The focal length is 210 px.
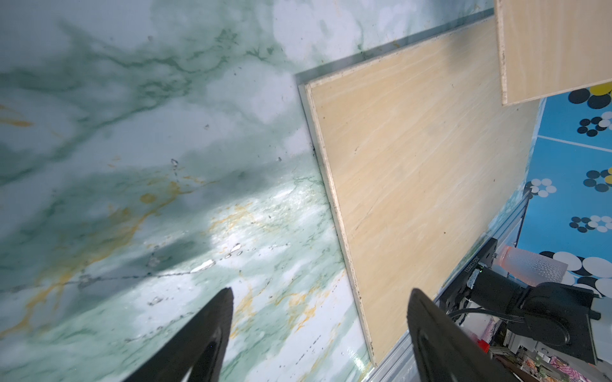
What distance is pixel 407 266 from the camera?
0.779 feet

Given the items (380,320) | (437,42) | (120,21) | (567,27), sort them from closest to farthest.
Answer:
(120,21) → (567,27) → (437,42) → (380,320)

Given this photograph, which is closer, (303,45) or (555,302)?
(303,45)

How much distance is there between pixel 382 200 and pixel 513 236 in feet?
1.893

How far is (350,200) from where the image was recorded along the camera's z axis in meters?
0.157

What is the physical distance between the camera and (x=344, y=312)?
195 millimetres

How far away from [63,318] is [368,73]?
0.599 ft

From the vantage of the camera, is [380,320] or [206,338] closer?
[206,338]

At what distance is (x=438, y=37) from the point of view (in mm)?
166

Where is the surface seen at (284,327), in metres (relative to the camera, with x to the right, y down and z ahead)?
(-0.023, 0.101, 0.156)

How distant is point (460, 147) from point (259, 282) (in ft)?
0.800

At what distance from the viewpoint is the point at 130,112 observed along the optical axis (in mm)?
80

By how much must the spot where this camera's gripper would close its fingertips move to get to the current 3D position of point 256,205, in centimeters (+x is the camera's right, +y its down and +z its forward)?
(-3.3, -3.7, 2.3)

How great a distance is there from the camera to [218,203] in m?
0.106

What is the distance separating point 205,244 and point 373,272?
5.92 inches

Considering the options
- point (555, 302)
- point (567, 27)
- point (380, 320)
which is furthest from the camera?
point (555, 302)

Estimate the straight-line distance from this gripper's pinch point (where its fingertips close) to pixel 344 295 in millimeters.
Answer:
107

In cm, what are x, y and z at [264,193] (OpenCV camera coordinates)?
(-2.9, 0.7, 11.9)

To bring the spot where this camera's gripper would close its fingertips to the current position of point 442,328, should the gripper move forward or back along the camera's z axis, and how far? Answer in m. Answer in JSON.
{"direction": "back", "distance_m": 0.024}

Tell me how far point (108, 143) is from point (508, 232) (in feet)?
2.229

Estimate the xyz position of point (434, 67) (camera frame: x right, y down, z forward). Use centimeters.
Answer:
(9.6, -8.6, 17.5)

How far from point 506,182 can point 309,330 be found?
16.37 inches

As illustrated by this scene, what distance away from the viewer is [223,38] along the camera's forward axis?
0.296ft

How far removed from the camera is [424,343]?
0.082 metres

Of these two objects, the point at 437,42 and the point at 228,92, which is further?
the point at 437,42

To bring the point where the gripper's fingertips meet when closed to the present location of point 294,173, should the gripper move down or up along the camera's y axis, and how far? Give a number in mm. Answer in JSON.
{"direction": "up", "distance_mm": 54}

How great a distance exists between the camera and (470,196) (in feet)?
0.969
